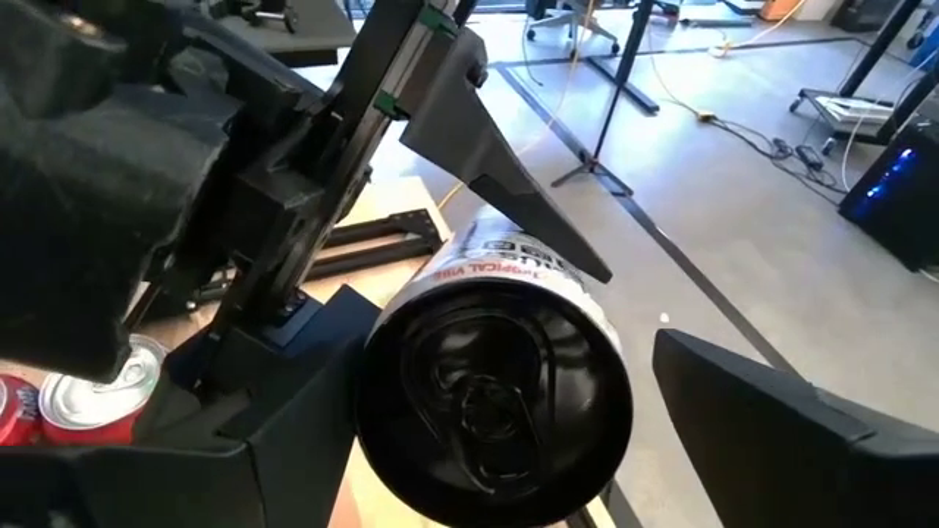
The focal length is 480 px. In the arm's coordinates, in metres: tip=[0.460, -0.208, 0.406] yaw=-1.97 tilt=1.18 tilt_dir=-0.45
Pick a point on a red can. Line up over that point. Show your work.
Red can: pixel (21, 431)
Going straight down, the gripper lands at: (524, 344)
Gap right in the image ≈ -0.218 m
Gap up in the image ≈ 0.044 m, ignoring height (the point only appears below the landing spot because of the viewpoint)
Image right, in the arm's axes = (cos(yaw), sin(yaw)) = (cos(-1.97), sin(-1.97)) = (-0.389, -0.921)
Image up, in the arm's axes = (-sin(yaw), cos(yaw)) = (0.921, -0.389)
Move = gap right × image right + gap up × image up = -0.218 × (-0.389, -0.921) + 0.044 × (0.921, -0.389) = (0.125, 0.184) m
New position = tip + move = (0.460, -0.208) + (0.125, 0.184) = (0.585, -0.024) m
Distance to move = √(0.125² + 0.184²) = 0.222 m
Lined up already (within 0.02 m)? 0.222 ≥ 0.02, so no
